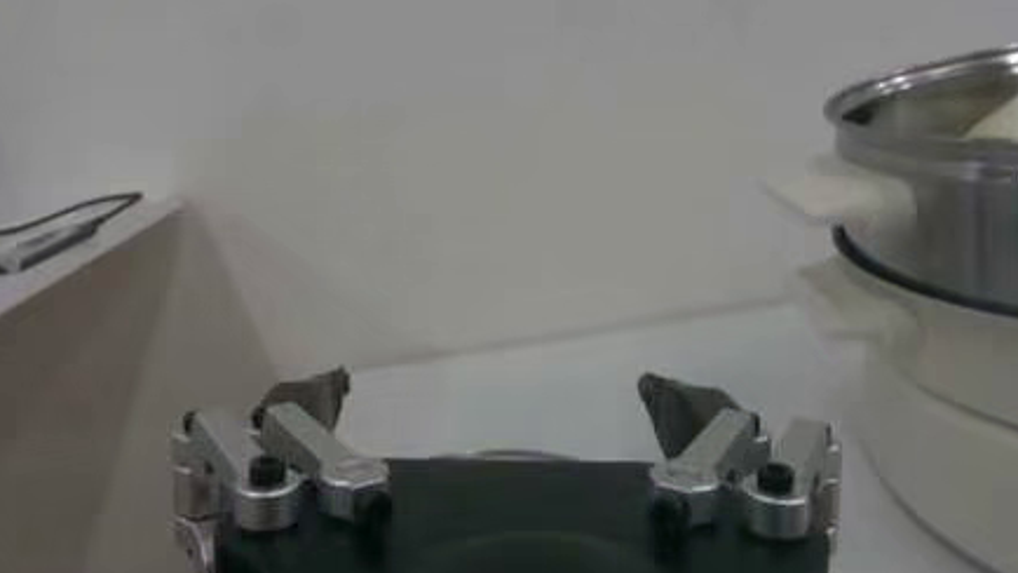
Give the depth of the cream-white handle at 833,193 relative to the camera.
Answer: Around 37.1 cm.
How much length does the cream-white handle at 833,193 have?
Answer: It's 7.3 cm long.
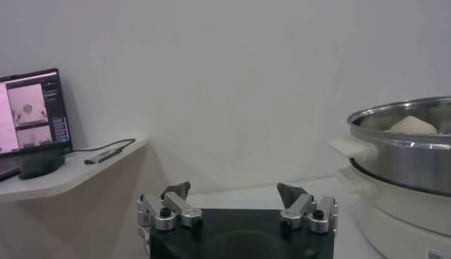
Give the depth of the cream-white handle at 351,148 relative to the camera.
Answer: Around 35.7 cm.
